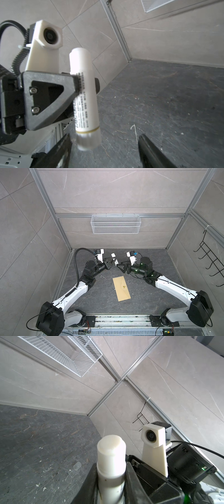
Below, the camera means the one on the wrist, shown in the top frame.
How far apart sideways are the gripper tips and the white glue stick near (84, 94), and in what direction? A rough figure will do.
Looks like 18 millimeters to the left.

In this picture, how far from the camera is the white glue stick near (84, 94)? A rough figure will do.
Roughly 89 millimeters.

